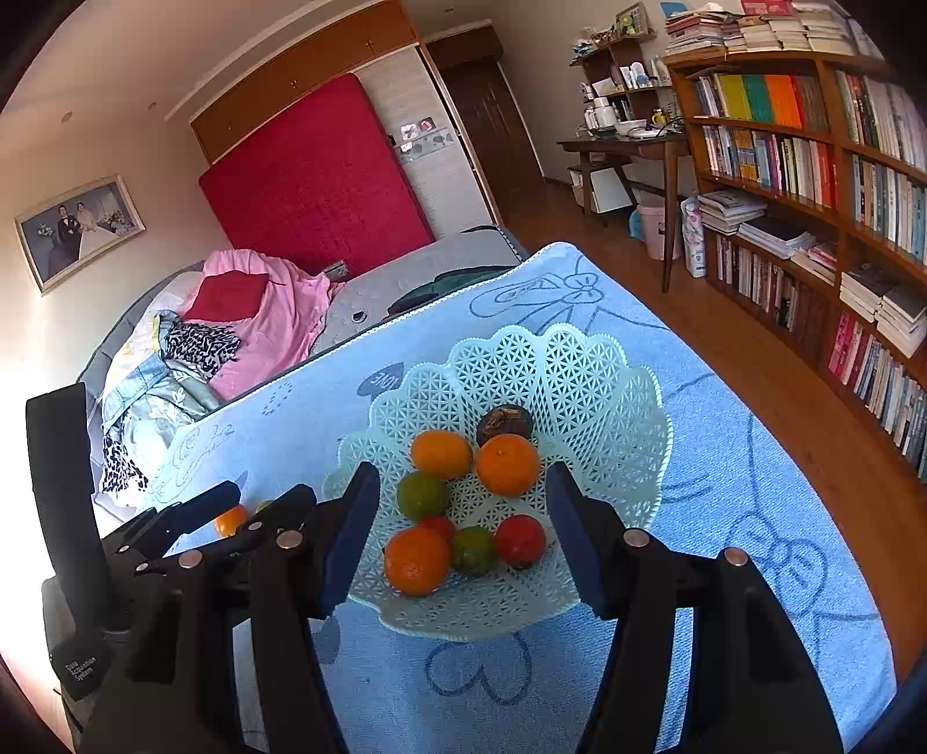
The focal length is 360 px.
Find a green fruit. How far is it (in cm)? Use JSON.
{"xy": [420, 493], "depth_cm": 21.9}
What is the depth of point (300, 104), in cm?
208.0
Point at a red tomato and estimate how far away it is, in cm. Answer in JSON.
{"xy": [519, 537], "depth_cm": 17.1}
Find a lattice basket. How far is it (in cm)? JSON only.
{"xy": [597, 409], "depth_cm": 21.7}
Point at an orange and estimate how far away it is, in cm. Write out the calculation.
Location: (507, 461)
Opposite edges: (487, 441), (529, 489)
Apparent span = √((529 − 487)² + (489 − 441)²) = 64 px
Actual span ≈ 3.9 cm
Distance = focal length × actual span / apparent span = 360 × 3.9 / 64 = 21.9 cm
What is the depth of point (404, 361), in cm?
41.4
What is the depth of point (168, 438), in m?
0.811
